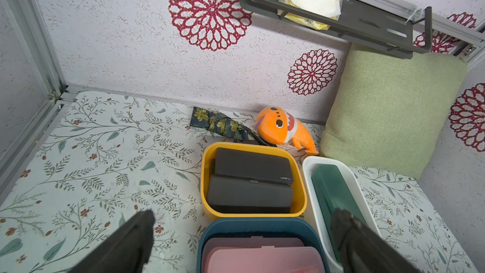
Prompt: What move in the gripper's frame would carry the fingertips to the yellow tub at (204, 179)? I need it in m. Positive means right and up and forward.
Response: (-0.095, -0.231, 0.255)

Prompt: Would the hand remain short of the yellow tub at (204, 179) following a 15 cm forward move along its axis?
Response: yes

